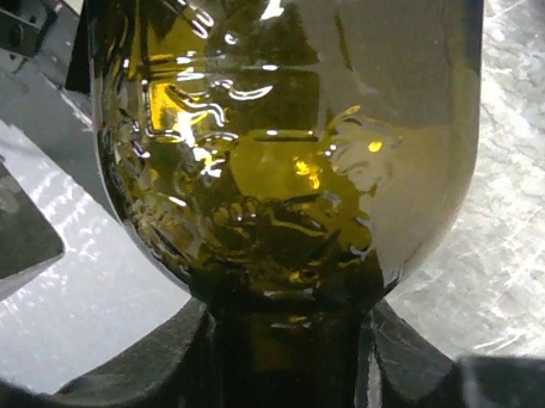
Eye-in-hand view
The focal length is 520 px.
Prompt: which one is more distant the spot at pixel (48,195) or the spot at pixel (368,317)
Response: The spot at pixel (48,195) is further.

Prompt: How far is the spot at pixel (329,401) from me, looking through this camera?
Response: 104 millimeters.

Prompt: What is the depth value of the spot at pixel (262,19)?
Response: The depth is 86 millimeters.

Prompt: Distance, the spot at pixel (329,401) to the spot at pixel (2,364)?
Response: approx 556 millimeters

Prompt: What depth would a depth sensor at the camera report for the spot at pixel (2,364)?
Response: 560 millimeters.

Prompt: please estimate depth for the spot at pixel (273,206)
Response: I'd say 90 millimeters.

